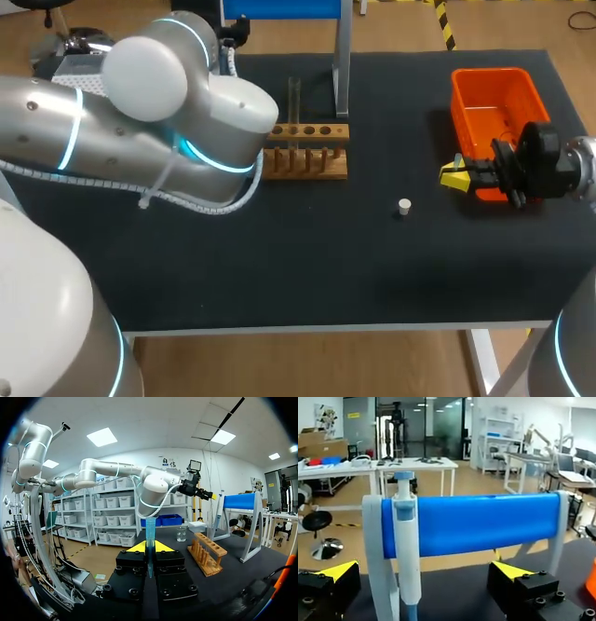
Tell me the distance from the viewpoint to the blue-and-white pipette @ column 406, row 549.
Answer:
Around 0.16 meters.
Compute the depth of the spot at pixel column 470, row 561 in camera coordinates.
Answer:
Around 1.59 meters.
As seen in the photo, which lies farther from the camera: the spot at pixel column 525, row 423 or the spot at pixel column 328, row 444?
Answer:
The spot at pixel column 525, row 423.
